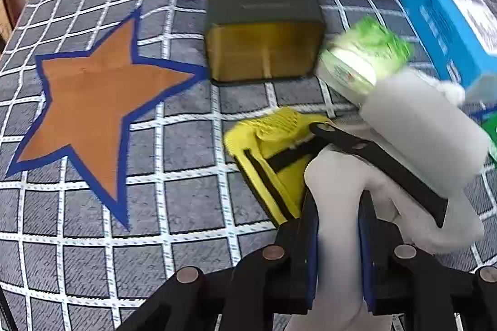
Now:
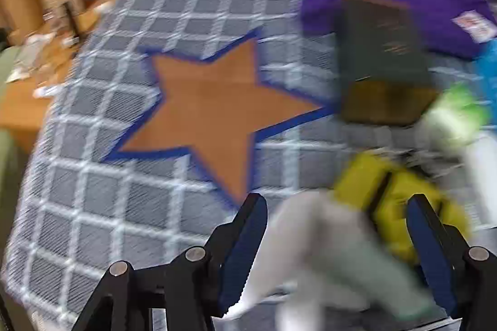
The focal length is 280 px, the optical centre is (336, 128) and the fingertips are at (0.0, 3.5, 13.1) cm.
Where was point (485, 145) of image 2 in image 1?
[406, 86]
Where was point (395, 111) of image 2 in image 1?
[279, 60]
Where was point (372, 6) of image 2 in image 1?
out of view
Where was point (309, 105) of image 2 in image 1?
[182, 74]
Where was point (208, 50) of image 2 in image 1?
[91, 42]
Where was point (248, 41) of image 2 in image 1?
[129, 22]
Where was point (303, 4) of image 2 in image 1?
out of view
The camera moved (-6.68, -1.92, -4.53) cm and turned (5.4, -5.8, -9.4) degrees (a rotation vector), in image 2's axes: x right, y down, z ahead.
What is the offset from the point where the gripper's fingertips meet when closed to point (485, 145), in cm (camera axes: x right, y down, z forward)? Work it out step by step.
Match in image 1: (406, 86)
Lens distortion: too large to triangulate
Depth ≈ 23.4 cm
Right of the camera ≈ 13.8 cm
Down from the camera ≈ 1.6 cm
Offset = (right, down, depth) − fingertips = (13.8, 1.6, 23.4) − (0.0, 3.5, 13.1) = (13.8, -1.9, 10.3) cm
Between the fingers? no
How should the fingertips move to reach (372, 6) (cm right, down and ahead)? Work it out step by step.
Match in image 1: out of view, so can't triangulate
Depth ≈ 25.4 cm
Right of the camera ≈ 3.5 cm
Down from the camera ≈ -11.9 cm
Offset = (right, down, depth) − fingertips = (3.5, -11.9, 25.4) − (0.0, 3.5, 13.1) = (3.5, -15.4, 12.3) cm
Between the fingers? no
